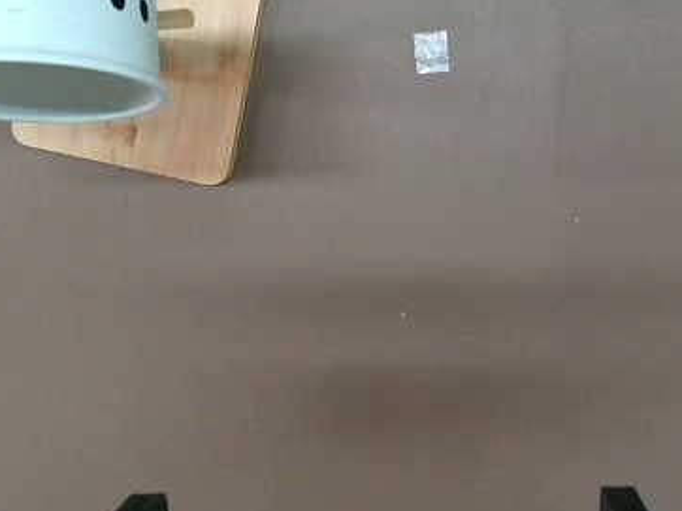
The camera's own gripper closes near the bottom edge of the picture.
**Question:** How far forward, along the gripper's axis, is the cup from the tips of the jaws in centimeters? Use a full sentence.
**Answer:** To be level with the cup, the gripper must still advance 9 cm.

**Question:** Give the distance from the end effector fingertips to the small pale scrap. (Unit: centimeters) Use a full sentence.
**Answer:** The small pale scrap lies roughly 41 cm from the fingertips.

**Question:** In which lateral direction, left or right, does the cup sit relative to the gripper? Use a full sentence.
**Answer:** To center on the cup, the arm must translate left.

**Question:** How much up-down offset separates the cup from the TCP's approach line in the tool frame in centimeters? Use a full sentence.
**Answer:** In the tool frame, the cup's up/down displacement from the approach line is 13 cm up.

